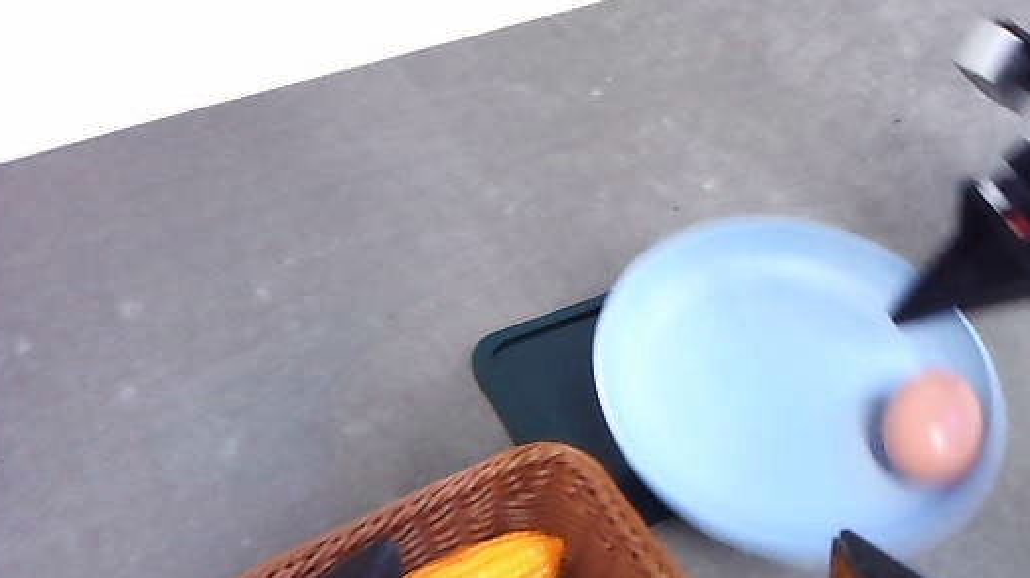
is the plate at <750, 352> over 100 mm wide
yes
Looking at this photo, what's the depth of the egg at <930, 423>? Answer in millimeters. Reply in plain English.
I'd say 463 mm.
